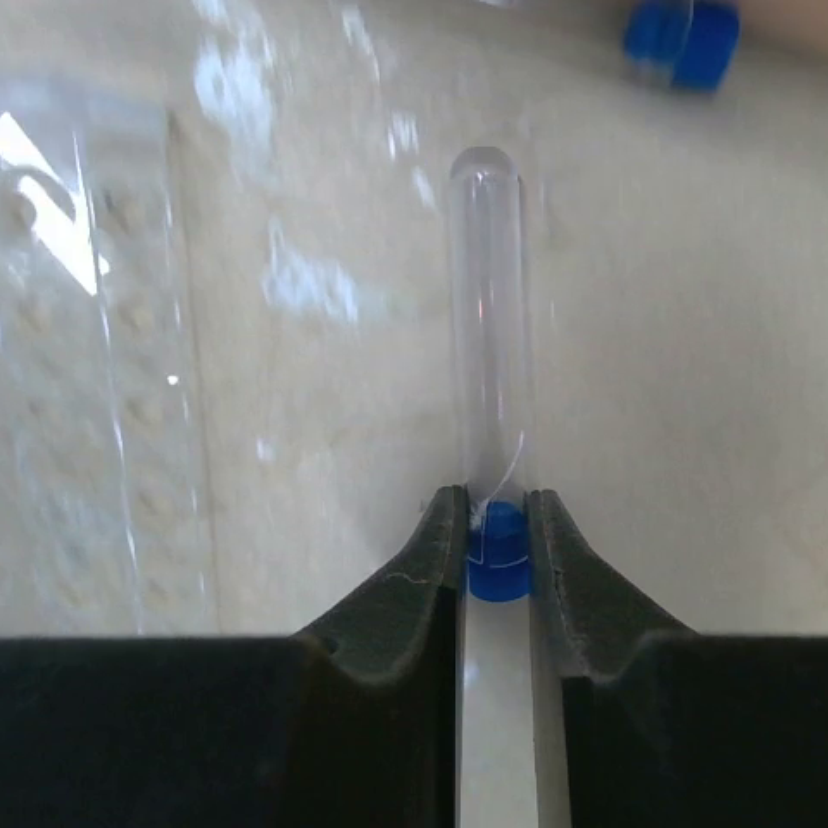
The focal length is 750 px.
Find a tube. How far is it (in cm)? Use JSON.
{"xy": [485, 188], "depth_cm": 13.8}
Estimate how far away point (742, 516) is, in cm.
15.6
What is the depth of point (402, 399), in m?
0.148
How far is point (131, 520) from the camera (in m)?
0.152
